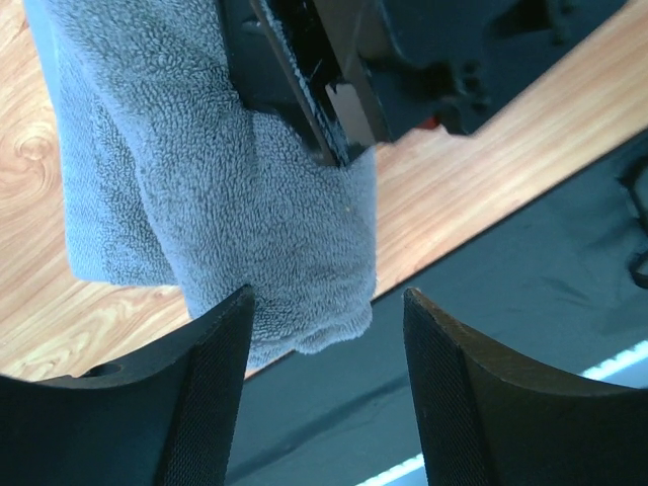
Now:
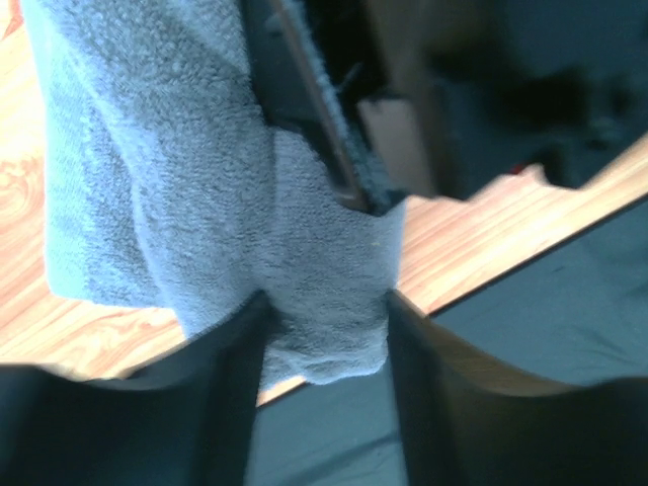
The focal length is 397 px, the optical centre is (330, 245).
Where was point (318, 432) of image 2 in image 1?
[319, 387]
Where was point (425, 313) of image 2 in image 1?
[411, 272]
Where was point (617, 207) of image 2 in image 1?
[575, 168]
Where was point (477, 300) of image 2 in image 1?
[457, 257]
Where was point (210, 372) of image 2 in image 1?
on the gripper
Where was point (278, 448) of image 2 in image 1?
[284, 404]
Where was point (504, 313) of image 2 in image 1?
[482, 268]
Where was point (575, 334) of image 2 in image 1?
[544, 285]
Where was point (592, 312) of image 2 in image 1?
[558, 264]
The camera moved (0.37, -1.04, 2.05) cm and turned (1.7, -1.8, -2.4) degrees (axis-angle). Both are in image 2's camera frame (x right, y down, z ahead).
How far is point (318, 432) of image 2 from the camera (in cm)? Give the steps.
In image 1: (319, 387)
Lens distortion: small
With the camera's turn undone = (319, 387) rotated by (-1.7, 1.8, 2.4) degrees = (325, 400)
Shift in y = 400 − 432 = -32 px
Pixels from centre = 400 − 245 = 155 px
Depth = (focal length × move down − pixels from centre × move ahead) / shift = (397 × (-1.04) − 155 × 2.05) / (-32) = (-412.88 − 317.75) / (-32) = -730.63 / (-32) = 22.8 cm
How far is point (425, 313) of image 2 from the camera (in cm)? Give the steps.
In image 1: (411, 272)
Lens distortion: small
With the camera's turn undone = (411, 272) rotated by (-1.7, 1.8, 2.4) degrees = (423, 288)
Shift in y = 288 − 313 = -25 px
Pixels from centre = 288 − 245 = 43 px
Depth = (focal length × move down − pixels from centre × move ahead) / shift = (397 × (-1.04) − 43 × 2.05) / (-25) = (-412.88 − 88.15) / (-25) = -501.03 / (-25) = 20.0 cm
